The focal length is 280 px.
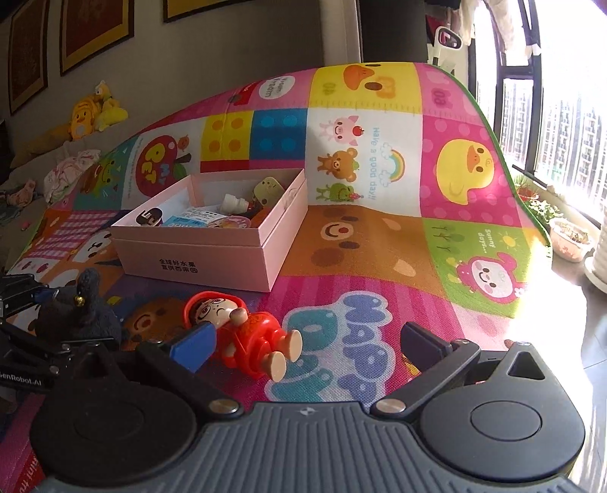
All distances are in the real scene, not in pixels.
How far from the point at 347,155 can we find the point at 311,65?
931 mm

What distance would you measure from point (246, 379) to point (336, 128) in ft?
1.345

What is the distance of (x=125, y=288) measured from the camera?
28.4 cm

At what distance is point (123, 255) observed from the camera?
289 mm

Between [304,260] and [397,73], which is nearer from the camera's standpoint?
[304,260]

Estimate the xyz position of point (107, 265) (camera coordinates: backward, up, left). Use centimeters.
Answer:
(-33.2, -1.5, 28.6)

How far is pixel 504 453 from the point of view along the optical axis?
1.35 inches

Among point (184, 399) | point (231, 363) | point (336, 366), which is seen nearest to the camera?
point (184, 399)

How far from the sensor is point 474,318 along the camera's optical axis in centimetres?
26.6

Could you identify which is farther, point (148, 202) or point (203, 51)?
point (203, 51)

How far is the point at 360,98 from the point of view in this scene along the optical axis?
0.435 m

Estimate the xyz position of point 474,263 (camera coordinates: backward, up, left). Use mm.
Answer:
(-354, -12, -239)

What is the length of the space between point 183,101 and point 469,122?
1.300 metres

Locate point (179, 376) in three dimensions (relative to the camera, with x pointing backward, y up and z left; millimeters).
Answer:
(-68, -34, 36)

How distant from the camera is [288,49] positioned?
1039mm

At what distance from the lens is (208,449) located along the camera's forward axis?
42 millimetres

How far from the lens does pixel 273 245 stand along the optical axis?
275mm

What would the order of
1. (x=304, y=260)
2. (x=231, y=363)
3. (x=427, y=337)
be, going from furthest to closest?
1. (x=304, y=260)
2. (x=231, y=363)
3. (x=427, y=337)

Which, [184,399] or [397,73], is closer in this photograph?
[184,399]

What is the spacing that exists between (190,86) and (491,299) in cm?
146.4

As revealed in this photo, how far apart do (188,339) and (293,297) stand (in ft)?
0.560

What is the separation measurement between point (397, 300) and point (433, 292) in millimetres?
60

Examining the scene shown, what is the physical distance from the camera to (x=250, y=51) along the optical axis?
3.435 ft
